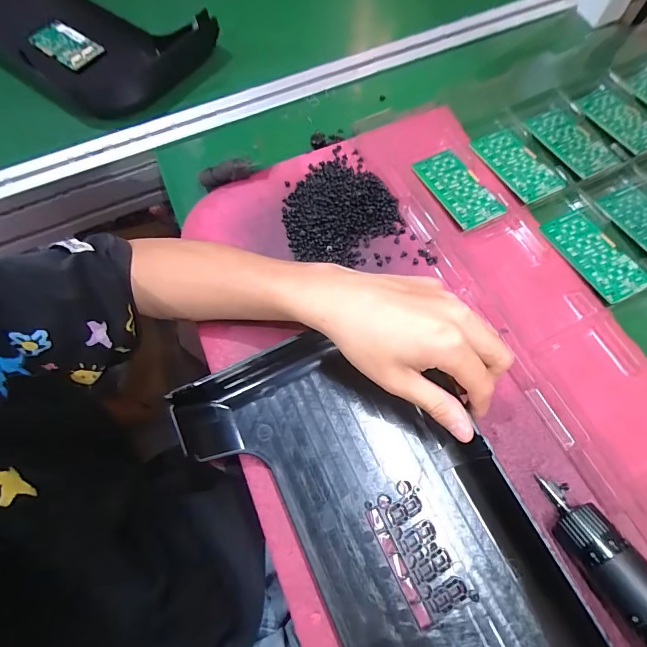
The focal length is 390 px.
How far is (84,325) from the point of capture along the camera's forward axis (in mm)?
294

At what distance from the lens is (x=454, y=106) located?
434 millimetres

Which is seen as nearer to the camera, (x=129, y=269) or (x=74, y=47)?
(x=129, y=269)

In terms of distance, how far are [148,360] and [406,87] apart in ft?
2.45

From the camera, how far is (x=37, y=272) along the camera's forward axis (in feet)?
0.92

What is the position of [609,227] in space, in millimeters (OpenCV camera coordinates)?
(268, -90, 366)

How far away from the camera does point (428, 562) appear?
0.27 meters

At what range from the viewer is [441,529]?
275mm

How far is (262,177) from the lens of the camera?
402mm

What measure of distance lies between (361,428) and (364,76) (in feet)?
1.36

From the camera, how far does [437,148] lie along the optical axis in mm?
410

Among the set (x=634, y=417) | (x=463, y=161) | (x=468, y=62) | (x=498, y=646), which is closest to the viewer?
(x=498, y=646)

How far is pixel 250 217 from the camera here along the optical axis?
1.260ft

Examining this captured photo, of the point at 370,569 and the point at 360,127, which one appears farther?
the point at 360,127

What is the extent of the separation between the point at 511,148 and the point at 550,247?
118 millimetres

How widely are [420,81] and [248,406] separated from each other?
0.40 meters

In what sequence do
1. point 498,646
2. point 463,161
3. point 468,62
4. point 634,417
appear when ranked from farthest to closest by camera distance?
point 468,62 > point 463,161 > point 634,417 > point 498,646

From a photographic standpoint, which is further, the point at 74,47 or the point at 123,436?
the point at 74,47

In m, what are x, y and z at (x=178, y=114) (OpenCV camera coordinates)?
(-0.169, -0.243, 0.454)

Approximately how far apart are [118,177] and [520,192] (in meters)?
0.44

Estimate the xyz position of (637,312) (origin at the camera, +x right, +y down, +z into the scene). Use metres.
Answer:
(0.283, -0.010, 0.351)

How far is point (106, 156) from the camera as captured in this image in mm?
437

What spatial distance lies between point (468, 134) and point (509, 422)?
30.6cm
